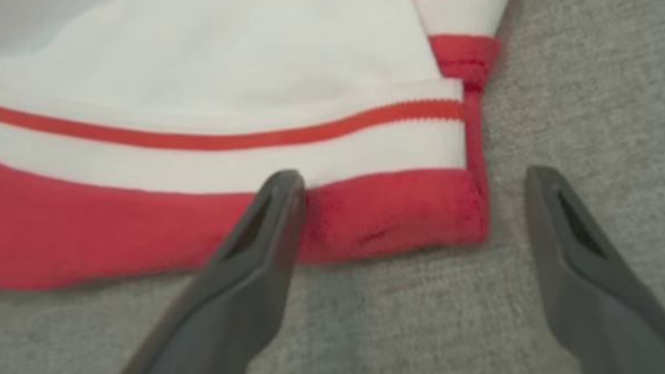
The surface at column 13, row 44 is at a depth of 160 mm.
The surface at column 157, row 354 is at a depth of 74 mm.
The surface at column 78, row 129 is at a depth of 141 mm.
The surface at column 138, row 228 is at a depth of 129 mm.
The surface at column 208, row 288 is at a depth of 82 mm.
